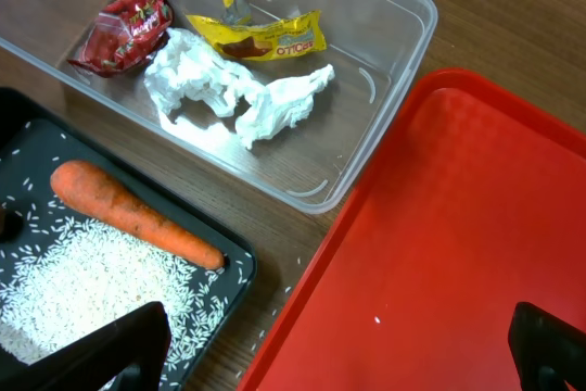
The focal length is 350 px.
Could you estimate how far the black tray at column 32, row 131 is from the fingertips of the gripper? A rough figure will do. -> About 0.37 meters from the black tray.
Can you tell me the distance from the gripper's fingers to the carrot at column 87, row 189? A rough figure will do. -> It measures 0.27 meters.
